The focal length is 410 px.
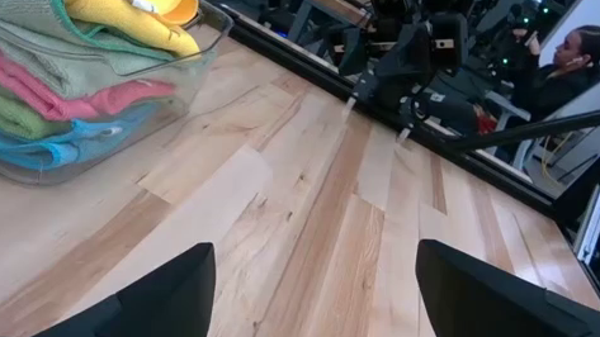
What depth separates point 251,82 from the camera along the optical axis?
0.612m

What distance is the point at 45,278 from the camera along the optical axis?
0.724ft

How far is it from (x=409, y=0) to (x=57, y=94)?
0.432 meters

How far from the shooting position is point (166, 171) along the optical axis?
35.0 centimetres

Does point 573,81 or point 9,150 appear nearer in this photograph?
point 9,150

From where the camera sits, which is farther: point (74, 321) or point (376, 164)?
point (376, 164)

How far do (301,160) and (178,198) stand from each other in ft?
0.610

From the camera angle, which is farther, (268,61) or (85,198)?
(268,61)

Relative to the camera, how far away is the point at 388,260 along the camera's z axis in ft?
1.314

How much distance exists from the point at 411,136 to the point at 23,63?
2.008 feet

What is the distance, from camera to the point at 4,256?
21.9cm

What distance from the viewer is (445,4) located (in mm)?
558

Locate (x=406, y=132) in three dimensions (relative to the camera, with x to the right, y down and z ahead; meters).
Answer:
(0.183, -0.062, 0.725)

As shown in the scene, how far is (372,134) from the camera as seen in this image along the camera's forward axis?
2.202 ft

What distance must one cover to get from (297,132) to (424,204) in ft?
0.625

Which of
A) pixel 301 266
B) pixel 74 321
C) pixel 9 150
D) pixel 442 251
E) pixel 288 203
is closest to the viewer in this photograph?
pixel 74 321

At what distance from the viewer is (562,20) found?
3525 millimetres

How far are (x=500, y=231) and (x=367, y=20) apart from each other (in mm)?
349

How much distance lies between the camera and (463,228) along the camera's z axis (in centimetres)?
54.1

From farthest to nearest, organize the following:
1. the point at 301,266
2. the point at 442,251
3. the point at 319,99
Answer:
the point at 319,99 → the point at 301,266 → the point at 442,251

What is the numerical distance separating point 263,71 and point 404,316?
1.521ft

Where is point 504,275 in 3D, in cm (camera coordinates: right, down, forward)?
(4.1, 2.2, 8.3)

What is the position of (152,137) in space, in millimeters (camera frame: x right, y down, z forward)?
(-139, -29, 382)
